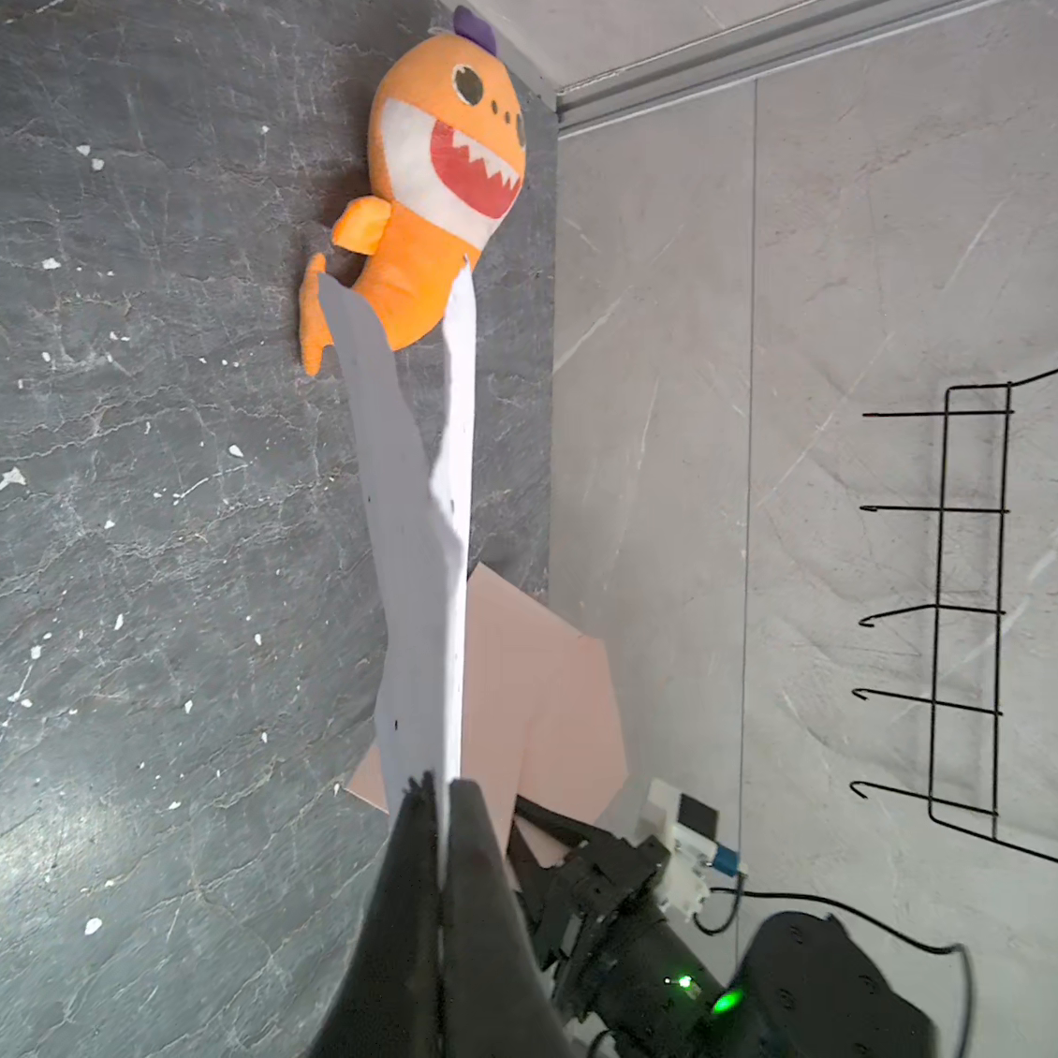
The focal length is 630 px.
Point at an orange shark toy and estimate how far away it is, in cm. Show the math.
Location: (446, 124)
Opposite edges: (370, 160), (511, 205)
Size in pixels = √((511 - 370)² + (205 - 160)²) = 148 px
Actual size ≈ 9.6 cm
Depth = focal length × actual size / size in pixels = 630 × 9.6 / 148 = 40.9 cm
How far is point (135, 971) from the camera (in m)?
0.32
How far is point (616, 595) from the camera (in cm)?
71.8
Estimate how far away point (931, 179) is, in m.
0.54
